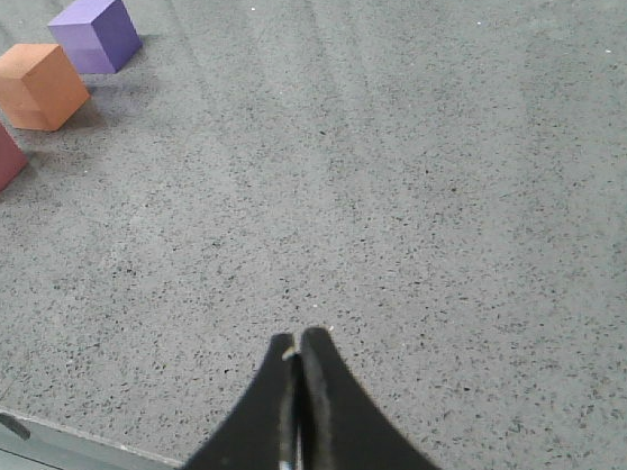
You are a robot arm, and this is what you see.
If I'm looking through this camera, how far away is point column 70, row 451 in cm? 33.4 cm
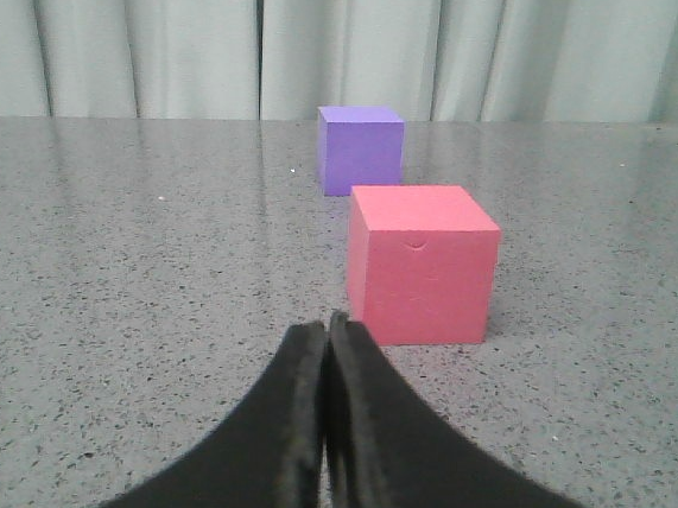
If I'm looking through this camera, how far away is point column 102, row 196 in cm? 44.5 cm
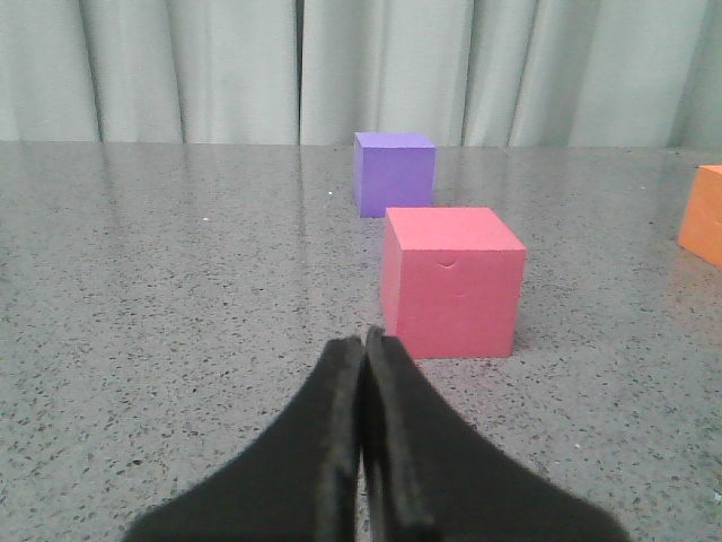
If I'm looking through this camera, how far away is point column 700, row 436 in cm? 23.3 cm
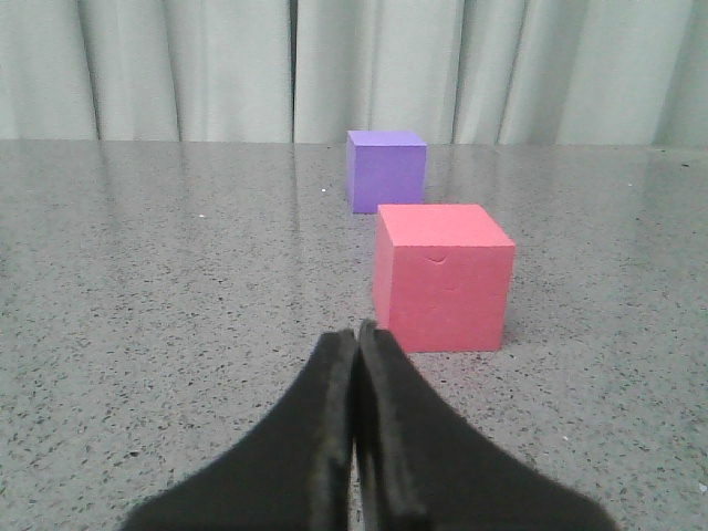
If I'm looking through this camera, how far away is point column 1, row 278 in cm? 34.0 cm
